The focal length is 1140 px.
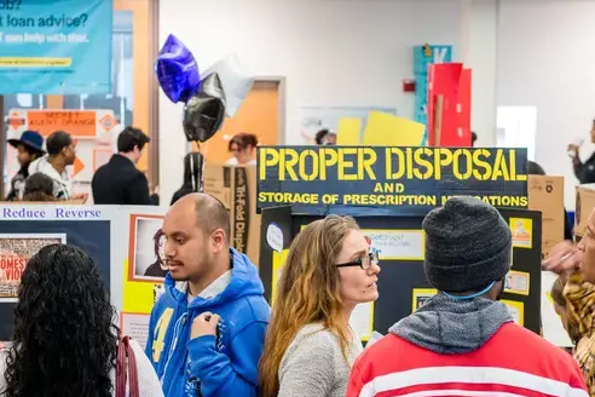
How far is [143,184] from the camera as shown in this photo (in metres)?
7.45

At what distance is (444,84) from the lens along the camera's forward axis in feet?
16.7

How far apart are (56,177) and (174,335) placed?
482cm

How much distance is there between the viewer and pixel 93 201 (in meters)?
8.06

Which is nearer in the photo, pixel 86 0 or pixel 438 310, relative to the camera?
pixel 438 310

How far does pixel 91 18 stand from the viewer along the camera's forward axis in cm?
933

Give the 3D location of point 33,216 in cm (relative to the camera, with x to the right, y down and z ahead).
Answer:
(-83, 5, 357)

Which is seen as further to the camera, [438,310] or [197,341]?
[197,341]

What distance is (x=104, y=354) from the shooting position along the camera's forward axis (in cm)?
239

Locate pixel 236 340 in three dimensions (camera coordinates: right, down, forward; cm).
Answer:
(-15, 34, 274)

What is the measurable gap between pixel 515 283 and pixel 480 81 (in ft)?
19.5

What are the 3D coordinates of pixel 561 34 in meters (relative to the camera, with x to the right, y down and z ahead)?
(2.81, -1.75, 12.21)

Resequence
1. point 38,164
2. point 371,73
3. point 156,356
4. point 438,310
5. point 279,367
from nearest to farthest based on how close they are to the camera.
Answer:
point 438,310
point 279,367
point 156,356
point 38,164
point 371,73

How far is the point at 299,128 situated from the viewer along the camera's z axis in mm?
11544

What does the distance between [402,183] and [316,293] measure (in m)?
1.24

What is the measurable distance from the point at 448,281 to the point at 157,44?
30.0ft

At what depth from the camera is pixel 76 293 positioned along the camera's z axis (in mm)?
2369

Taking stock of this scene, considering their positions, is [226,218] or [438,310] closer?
[438,310]

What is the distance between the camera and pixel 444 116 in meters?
5.16

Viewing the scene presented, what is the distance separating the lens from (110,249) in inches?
142

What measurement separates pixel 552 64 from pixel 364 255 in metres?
9.99

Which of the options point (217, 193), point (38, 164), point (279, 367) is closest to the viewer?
point (279, 367)

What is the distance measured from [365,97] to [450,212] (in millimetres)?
9648
